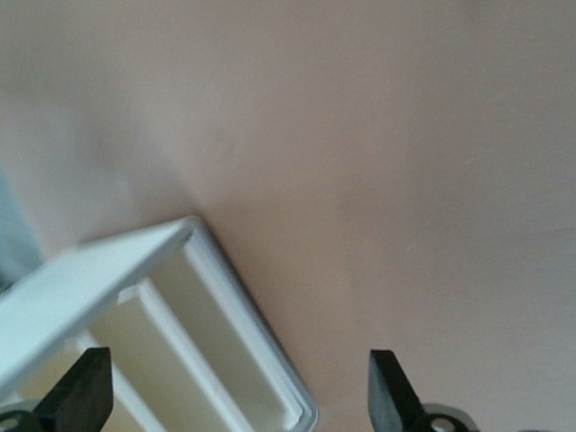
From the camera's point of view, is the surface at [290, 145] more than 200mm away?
Yes.
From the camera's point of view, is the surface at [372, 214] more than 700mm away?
No.
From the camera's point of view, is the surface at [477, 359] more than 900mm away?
No.
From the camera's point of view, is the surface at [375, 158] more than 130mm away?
Yes.
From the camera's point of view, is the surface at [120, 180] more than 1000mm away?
No.
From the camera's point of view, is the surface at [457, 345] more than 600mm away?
No.
